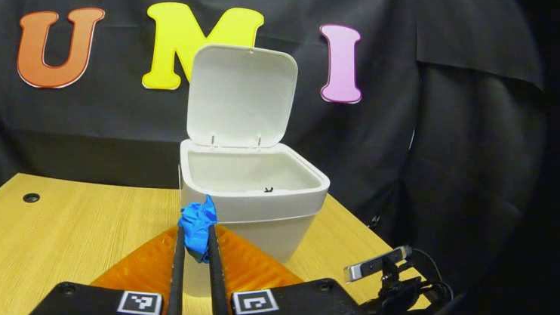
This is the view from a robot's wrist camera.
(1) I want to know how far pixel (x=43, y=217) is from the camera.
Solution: Approximately 0.355 m
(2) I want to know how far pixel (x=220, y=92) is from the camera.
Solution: Approximately 0.354 m
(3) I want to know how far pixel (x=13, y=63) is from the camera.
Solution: Approximately 0.265 m
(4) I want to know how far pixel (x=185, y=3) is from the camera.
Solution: Approximately 0.420 m
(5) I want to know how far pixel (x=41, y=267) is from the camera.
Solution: Approximately 0.248 m
